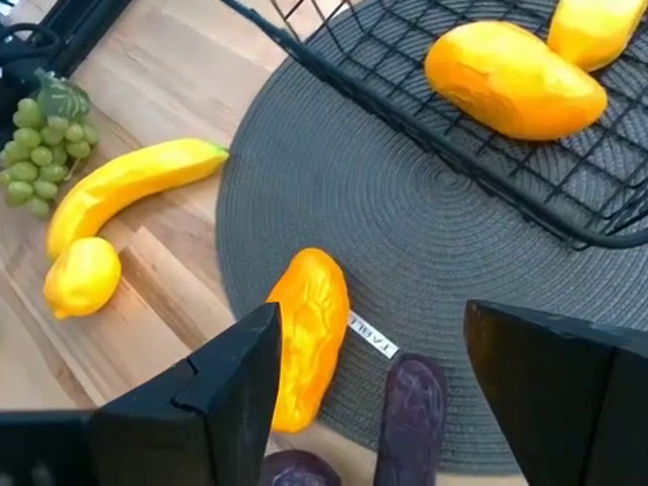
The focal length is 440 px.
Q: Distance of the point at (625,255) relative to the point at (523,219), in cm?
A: About 6.2 centimeters apart.
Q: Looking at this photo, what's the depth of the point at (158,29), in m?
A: Maybe 0.469 meters.
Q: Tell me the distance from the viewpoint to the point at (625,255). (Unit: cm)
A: Its depth is about 25.8 centimeters.
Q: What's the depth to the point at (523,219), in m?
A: Approximately 0.285 meters.
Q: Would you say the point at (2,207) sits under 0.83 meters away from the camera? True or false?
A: True
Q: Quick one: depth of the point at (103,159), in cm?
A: 43.8 centimeters from the camera.
